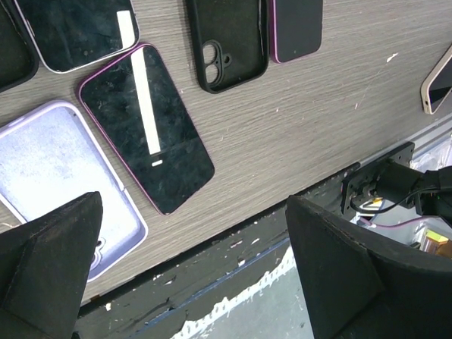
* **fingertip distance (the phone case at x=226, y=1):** 192 millimetres
